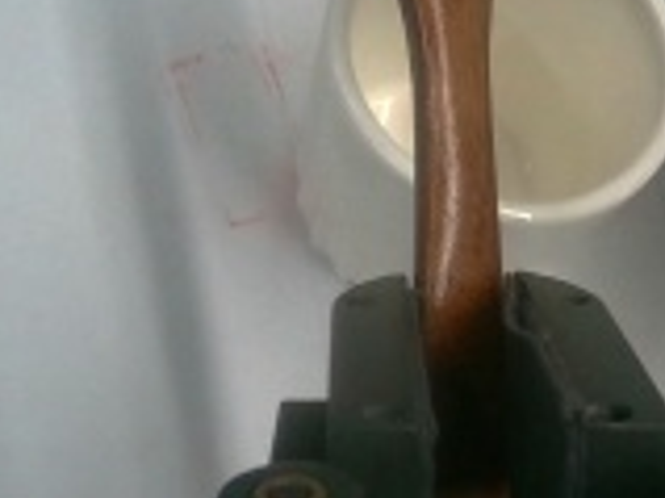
The distance from the camera to point (x=140, y=487) comes out to 0.19 metres.
The distance from the camera to point (x=248, y=420) comes out to 0.20 metres.
The distance from the camera to point (x=633, y=81) comes out to 0.16 metres.
The distance from the camera to point (x=520, y=219) comes out to 0.14 metres.
The distance from the camera to point (x=549, y=479) comes out to 0.08 metres.
